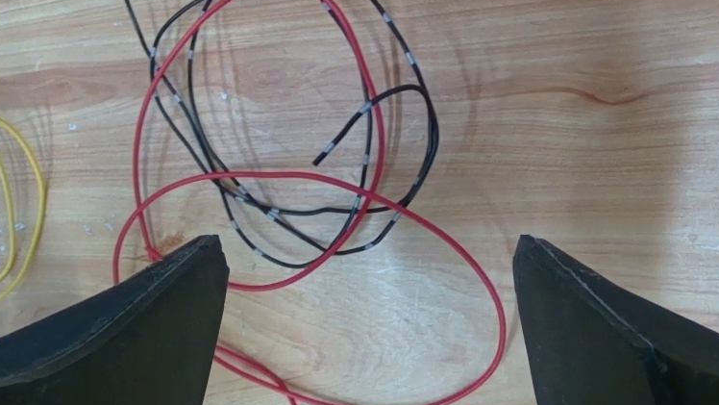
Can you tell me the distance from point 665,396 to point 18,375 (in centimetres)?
7.4

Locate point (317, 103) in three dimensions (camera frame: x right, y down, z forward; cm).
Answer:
(-1.3, -3.2, 19.9)

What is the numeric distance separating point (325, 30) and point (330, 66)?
0.01m

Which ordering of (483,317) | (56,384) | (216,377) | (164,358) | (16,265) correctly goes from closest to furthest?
1. (56,384)
2. (164,358)
3. (483,317)
4. (216,377)
5. (16,265)

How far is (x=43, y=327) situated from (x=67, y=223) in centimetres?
16.8

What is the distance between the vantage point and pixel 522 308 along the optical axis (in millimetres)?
141

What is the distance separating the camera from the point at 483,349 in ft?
0.64

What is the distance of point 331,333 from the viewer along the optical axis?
0.21 m

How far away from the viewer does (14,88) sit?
0.24m

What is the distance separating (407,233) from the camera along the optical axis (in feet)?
0.64

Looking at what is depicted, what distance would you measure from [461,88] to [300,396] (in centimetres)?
11.8

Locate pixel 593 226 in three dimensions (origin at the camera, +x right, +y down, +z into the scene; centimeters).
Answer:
(6.7, 0.7, 17.5)

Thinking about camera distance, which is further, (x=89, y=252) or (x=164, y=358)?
(x=89, y=252)

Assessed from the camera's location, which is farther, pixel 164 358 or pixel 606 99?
pixel 606 99

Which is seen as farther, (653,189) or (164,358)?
(653,189)

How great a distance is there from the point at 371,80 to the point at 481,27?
0.04 m

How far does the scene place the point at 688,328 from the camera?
0.09m

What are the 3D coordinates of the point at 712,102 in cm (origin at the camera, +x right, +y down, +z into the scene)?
(9.2, -2.6, 15.9)

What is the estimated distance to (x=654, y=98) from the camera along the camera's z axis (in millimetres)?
163

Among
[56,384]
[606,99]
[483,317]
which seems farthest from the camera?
[483,317]

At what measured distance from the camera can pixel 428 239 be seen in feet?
0.64

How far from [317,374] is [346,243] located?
0.05 metres

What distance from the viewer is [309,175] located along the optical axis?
0.18 metres
